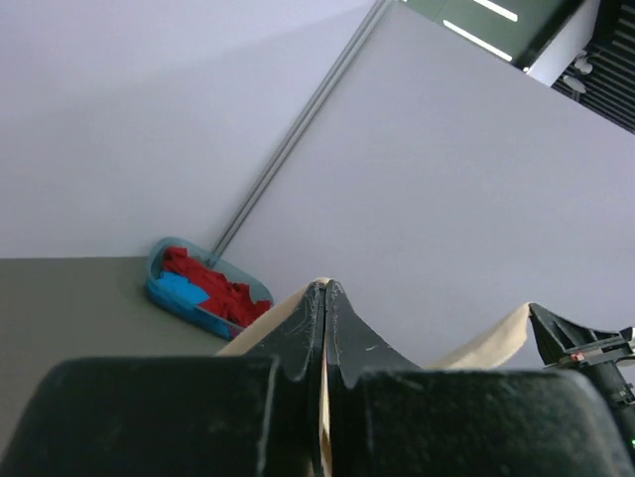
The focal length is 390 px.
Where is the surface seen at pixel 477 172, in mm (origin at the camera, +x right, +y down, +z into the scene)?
(383, -165, 954)

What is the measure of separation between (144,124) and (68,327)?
1.441ft

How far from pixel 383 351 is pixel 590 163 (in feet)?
3.267

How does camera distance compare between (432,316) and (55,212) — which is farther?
(432,316)

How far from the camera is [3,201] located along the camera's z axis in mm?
725

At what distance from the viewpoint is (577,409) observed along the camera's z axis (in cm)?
3.1

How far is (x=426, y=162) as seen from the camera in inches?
39.37

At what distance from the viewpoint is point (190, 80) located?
2.653 ft

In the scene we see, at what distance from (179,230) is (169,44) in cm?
52.7

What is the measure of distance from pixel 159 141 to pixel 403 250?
65.3 centimetres

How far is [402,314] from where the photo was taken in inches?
40.97

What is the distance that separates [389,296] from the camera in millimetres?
1052

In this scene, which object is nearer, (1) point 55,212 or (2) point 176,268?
(1) point 55,212

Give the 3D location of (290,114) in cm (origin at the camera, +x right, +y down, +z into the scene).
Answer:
(-9.0, -34.7, 108.0)

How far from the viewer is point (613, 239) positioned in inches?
33.62

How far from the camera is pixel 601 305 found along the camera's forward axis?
86.7cm

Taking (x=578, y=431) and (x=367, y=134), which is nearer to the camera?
(x=578, y=431)
